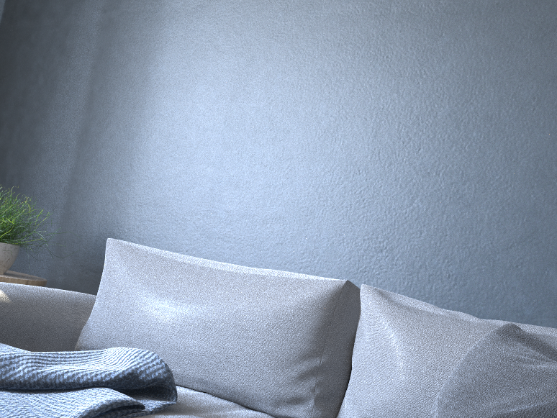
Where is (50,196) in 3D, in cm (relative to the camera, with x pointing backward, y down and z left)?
(-265, -5, 95)

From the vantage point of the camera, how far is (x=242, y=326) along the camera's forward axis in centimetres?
168

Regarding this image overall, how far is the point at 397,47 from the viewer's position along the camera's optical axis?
2.05 metres

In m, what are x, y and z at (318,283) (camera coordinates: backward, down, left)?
(-1.69, 0.20, -0.11)

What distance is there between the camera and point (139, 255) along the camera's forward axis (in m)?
1.97

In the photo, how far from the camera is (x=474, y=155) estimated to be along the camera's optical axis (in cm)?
188

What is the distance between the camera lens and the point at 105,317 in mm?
1893

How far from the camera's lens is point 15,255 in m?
2.21

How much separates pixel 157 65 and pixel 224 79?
0.34 metres

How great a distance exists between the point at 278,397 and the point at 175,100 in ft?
4.19

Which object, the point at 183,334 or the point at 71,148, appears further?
the point at 71,148

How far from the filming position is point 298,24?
2245 mm

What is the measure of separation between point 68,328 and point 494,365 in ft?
4.28

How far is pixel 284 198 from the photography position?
7.02 feet

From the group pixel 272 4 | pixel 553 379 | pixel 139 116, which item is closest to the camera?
pixel 553 379

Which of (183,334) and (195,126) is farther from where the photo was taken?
(195,126)

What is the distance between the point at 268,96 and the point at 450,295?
3.04 ft

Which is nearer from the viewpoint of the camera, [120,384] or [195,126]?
[120,384]

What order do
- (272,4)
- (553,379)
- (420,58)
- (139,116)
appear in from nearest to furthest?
(553,379) < (420,58) < (272,4) < (139,116)

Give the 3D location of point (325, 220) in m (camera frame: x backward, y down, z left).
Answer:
(-2.06, 0.04, -0.15)

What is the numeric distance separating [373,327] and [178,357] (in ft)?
1.80

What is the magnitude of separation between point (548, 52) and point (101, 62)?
1718 mm

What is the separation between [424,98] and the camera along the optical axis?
78.0 inches
